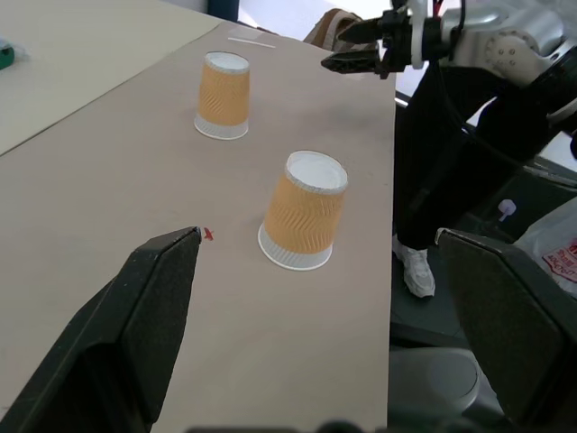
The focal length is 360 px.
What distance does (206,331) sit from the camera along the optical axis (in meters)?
0.251

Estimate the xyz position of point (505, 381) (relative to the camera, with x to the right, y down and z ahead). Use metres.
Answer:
(0.046, 0.034, 0.075)

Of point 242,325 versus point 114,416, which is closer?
point 114,416

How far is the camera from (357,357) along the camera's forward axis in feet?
0.866

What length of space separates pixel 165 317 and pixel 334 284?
246mm

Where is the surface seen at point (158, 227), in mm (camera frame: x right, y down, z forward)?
(-111, 8, 306)

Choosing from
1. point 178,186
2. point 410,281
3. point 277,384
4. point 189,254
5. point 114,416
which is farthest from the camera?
point 410,281

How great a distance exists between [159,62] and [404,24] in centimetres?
34.3

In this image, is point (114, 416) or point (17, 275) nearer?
point (114, 416)

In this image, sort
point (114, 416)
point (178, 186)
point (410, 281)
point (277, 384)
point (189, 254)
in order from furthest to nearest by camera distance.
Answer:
point (410, 281), point (178, 186), point (277, 384), point (189, 254), point (114, 416)

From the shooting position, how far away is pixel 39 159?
331mm

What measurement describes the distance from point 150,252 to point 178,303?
0.051 feet

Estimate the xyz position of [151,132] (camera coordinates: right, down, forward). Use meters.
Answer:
(-0.152, -0.096, 0.397)

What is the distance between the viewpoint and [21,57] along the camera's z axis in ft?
1.487

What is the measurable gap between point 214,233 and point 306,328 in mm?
116

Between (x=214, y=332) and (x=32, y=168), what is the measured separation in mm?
231

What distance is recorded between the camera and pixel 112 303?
0.065 m

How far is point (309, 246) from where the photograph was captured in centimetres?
29.8

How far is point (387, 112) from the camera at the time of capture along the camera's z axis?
0.554m

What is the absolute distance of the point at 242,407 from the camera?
22.0 centimetres

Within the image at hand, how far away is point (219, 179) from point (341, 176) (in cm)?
14.0

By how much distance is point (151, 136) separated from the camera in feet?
1.287

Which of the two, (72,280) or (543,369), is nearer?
(543,369)
